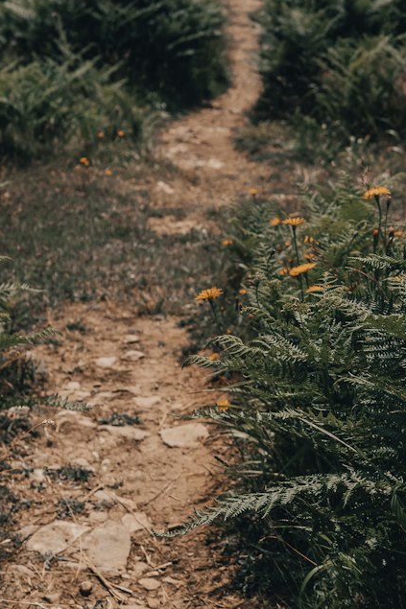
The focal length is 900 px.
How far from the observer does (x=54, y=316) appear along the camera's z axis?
5.20 meters

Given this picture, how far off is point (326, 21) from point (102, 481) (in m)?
7.55

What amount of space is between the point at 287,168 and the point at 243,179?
1.35ft

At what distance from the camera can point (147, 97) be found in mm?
10064

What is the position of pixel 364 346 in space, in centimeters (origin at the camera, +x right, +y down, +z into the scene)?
(48, 12, 267)

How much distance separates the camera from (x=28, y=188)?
23.1 feet

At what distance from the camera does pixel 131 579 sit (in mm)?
3387

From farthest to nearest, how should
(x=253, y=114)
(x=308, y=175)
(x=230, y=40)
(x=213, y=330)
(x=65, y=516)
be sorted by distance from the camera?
(x=230, y=40) → (x=253, y=114) → (x=308, y=175) → (x=213, y=330) → (x=65, y=516)

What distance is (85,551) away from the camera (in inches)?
137

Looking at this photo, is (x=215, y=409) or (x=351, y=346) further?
(x=215, y=409)

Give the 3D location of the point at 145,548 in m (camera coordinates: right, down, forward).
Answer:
(-0.22, 0.92, 3.54)

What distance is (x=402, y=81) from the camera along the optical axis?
8577mm

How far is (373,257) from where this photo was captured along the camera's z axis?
9.07ft

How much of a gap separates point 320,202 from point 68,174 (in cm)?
338

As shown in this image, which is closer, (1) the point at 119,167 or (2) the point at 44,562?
(2) the point at 44,562

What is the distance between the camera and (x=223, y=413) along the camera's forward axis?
365cm

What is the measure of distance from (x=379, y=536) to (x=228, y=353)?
1.85m

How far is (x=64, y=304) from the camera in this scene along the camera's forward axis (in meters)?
5.33

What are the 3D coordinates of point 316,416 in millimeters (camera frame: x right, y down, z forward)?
(376, 366, 3004)

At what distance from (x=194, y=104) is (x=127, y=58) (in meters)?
0.95

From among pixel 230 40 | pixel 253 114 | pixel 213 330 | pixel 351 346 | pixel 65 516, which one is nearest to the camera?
pixel 351 346

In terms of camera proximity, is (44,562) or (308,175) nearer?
(44,562)

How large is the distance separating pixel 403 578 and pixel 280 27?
8643mm
